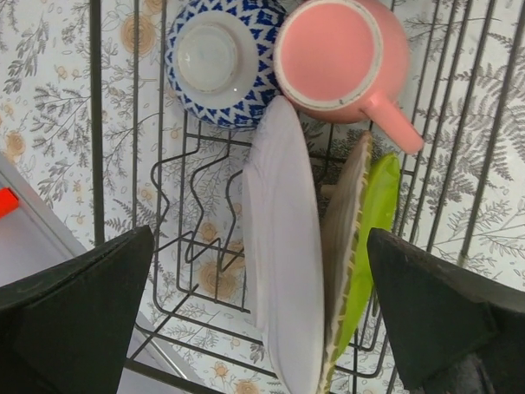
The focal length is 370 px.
Between the pink mug seen at x=340, y=50 and the white plate seen at x=282, y=242, the object the gripper's fingertips would have to travel a shorter distance to reach is the white plate.
Along the image's vertical axis, the white plate seen at x=282, y=242 is displaced from the bowl seen at x=221, y=38 in this direction: down.
The correct sideways move for the gripper to avoid the bowl seen at x=221, y=38 is to the right.
